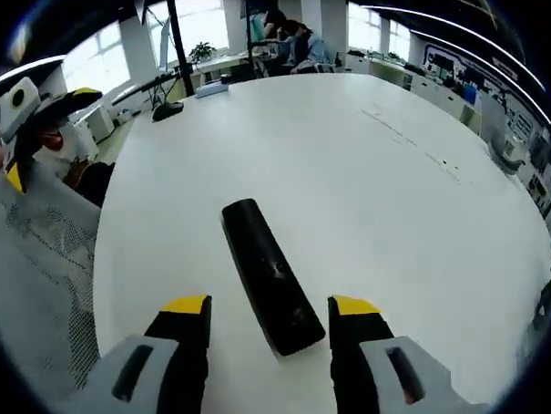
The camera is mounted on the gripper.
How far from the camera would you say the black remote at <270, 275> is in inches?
5.6 inches
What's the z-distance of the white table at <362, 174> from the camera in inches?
9.3 inches
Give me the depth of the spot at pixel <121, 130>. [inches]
105.8 inches
